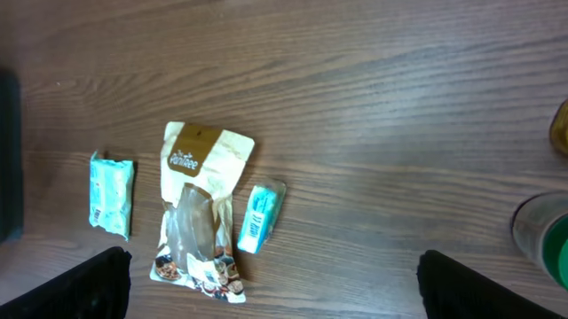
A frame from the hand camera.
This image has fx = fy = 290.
**Figure out the distance from the fingertips to the green-lidded jar at (546,239). Use inches. Leave out the unit.**
8.7

**For the teal packet at (112,193), what's the left/right correction for the gripper? Use inches.**
10.1 to the left

**From the jaws, how far left or right is the small teal box at (260,217)? Use inches.**
0.9 to the left

**Check the distance from my fingertips to the brown snack pouch at (200,208). Use inches. Leave out the unit.**
10.4

